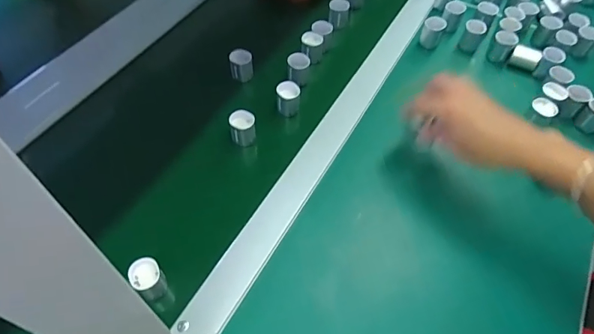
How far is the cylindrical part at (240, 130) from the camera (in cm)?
51.9
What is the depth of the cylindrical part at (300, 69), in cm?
58.3
